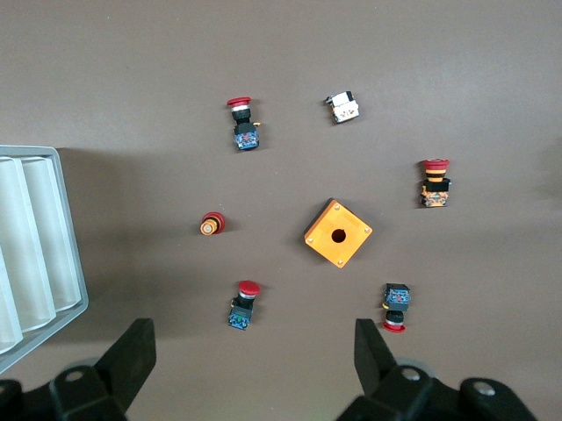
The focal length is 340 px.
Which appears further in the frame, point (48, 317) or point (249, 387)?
point (249, 387)

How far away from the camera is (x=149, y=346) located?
14.8cm

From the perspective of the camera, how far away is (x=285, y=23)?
0.514 metres

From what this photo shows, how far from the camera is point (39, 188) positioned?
523 millimetres

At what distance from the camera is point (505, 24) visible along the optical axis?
1.680 feet

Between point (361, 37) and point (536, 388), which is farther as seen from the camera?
point (536, 388)

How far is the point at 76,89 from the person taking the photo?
21.09 inches

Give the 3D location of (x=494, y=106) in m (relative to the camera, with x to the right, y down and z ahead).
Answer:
(0.334, -0.171, 0.533)

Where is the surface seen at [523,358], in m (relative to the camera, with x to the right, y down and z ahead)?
(0.435, 0.260, 0.611)

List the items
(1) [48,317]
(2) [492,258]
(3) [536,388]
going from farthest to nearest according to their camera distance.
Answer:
(3) [536,388] > (2) [492,258] > (1) [48,317]

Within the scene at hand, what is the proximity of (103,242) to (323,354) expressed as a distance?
0.436m

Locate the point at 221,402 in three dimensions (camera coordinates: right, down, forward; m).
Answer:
(-0.116, 0.353, 0.636)

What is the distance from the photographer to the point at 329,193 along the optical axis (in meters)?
0.561

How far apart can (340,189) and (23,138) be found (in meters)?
0.524

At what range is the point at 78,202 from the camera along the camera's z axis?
0.569 meters

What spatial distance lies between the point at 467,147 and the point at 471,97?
78mm

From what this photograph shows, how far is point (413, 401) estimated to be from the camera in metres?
0.094

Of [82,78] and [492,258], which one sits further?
[492,258]

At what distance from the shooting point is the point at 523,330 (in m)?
0.601

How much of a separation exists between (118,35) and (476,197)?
62.6 centimetres

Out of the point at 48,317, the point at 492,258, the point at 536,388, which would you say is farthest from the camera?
the point at 536,388

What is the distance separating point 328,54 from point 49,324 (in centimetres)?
59.0

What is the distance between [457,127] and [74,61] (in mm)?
615
